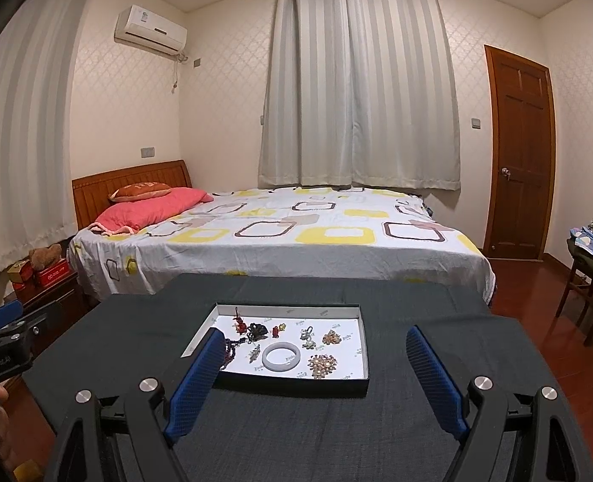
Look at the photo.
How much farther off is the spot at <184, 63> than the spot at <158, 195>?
0.49 m

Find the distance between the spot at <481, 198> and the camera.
1.84 m

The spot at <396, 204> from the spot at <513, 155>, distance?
1.41 m

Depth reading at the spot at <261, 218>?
1.23 m

